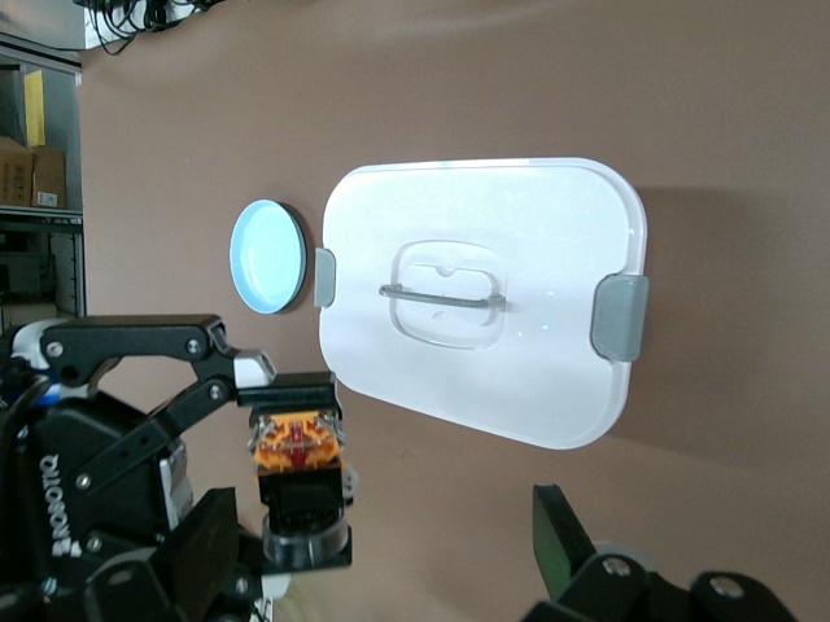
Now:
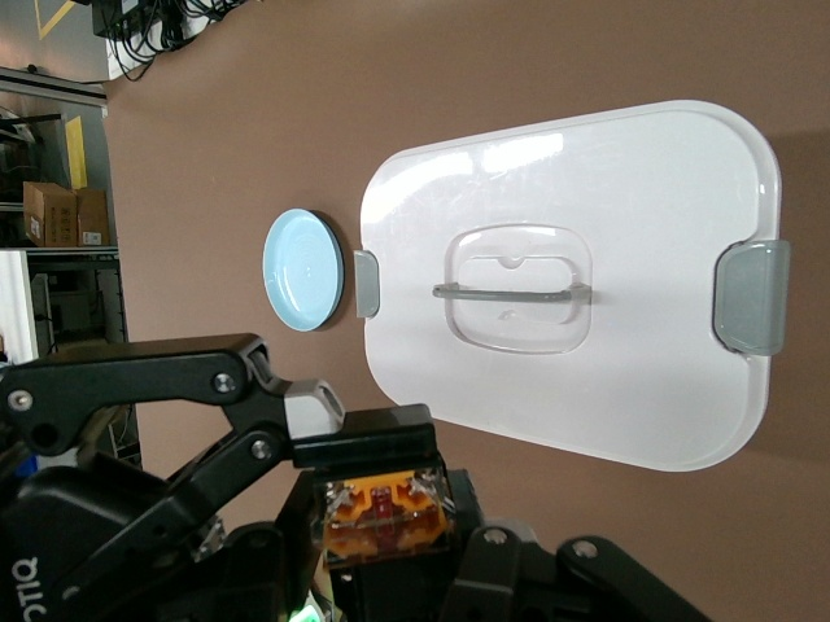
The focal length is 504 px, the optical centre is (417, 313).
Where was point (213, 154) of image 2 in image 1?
[188, 138]
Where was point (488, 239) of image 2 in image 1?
[428, 250]
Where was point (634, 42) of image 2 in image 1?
[567, 93]
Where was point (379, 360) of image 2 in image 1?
[330, 345]
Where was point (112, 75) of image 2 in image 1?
[88, 44]
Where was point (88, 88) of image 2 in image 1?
[63, 55]
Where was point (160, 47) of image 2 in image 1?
[142, 26]
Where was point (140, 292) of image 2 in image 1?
[104, 262]
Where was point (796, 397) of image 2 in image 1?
[666, 398]
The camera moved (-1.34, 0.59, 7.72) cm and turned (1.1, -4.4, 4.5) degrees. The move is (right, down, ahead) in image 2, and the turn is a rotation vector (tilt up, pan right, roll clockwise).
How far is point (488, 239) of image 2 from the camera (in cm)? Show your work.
In image 1: (428, 250)
Lens distortion: small
Without the rotation = (428, 250) rotated by (-1.1, 4.4, -4.5) degrees = (462, 257)
Parallax in x = 462 − 488 = -26 px
Pixels from centre = 462 − 417 = 45 px
Depth = (focal length × move right − pixels from centre × move ahead) ÷ parallax = (504 × (-1.34) − 45 × 7.72) ÷ (-26) = (-675.36 − 347.4) ÷ (-26) = -1022.76 ÷ (-26) = 39.3 cm
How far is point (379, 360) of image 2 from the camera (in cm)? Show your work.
In image 1: (330, 345)
Lens distortion: small
Without the rotation = (330, 345) rotated by (-1.1, 4.4, -4.5) degrees = (372, 360)
Parallax in x = 372 − 379 = -7 px, too small to triangulate
Depth ≈ 48.5 cm
